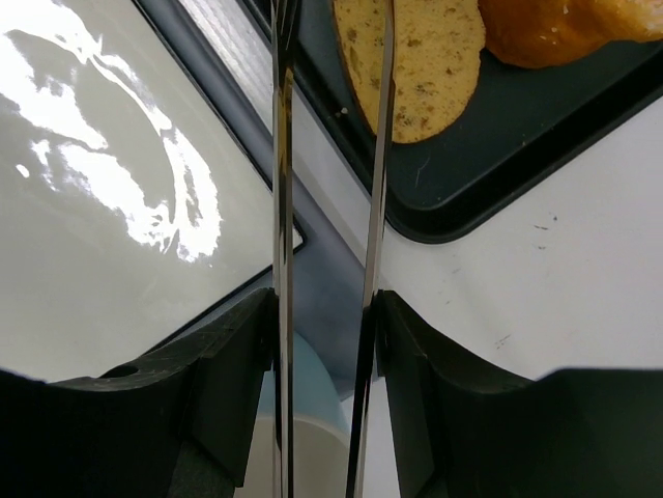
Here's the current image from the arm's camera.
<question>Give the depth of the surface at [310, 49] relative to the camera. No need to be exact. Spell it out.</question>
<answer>Twenty-two centimetres</answer>
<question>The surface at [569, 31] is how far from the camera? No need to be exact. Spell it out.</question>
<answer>Nineteen centimetres</answer>
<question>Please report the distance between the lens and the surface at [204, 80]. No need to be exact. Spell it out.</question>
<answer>Twenty centimetres</answer>
